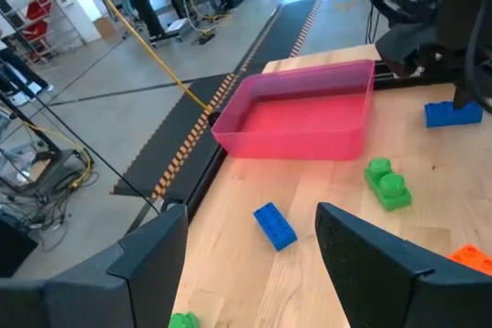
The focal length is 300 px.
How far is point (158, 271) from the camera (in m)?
0.07
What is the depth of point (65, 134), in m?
3.13
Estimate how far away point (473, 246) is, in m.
0.28
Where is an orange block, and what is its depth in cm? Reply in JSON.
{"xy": [468, 255], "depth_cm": 28.0}
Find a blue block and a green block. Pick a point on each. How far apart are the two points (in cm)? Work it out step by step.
Blue block: at (276, 227), depth ≈ 39.1 cm
Green block: at (385, 181), depth ≈ 35.4 cm
Difference in the image plane ≈ 14.1 cm
Depth difference = 39.1 − 35.4 = 3.7 cm
Distance = √(difference in the image plane² + depth difference²) = √(14.1² + 3.7²) = 14.6 cm
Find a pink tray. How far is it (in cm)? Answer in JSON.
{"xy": [294, 117], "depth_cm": 56.6}
